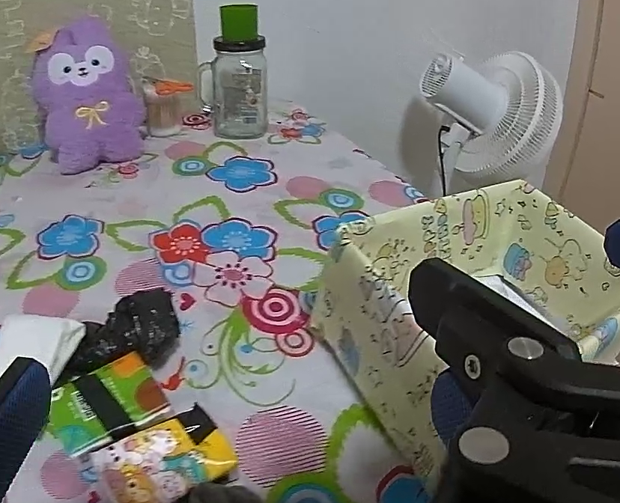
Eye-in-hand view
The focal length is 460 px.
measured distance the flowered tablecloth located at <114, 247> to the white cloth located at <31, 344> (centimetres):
17.3
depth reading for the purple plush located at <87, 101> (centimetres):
51.1
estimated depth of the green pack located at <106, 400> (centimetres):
25.4
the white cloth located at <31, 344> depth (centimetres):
25.8
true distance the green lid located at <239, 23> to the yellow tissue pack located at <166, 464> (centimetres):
52.6
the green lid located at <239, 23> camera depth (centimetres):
54.7
